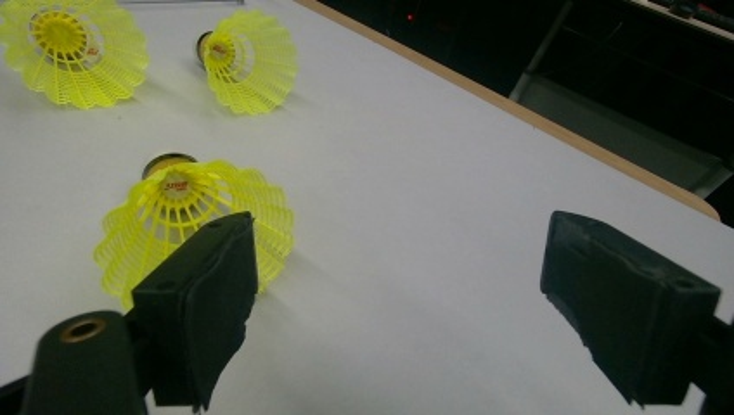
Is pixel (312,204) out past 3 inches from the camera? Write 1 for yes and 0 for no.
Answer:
1
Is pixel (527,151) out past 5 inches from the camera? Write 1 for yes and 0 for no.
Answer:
1
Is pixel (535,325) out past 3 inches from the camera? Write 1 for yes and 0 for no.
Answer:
1
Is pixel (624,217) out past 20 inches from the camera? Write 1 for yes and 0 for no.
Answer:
0
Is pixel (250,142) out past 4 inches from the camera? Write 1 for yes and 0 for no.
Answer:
1
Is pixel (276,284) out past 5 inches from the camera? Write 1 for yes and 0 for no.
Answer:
1
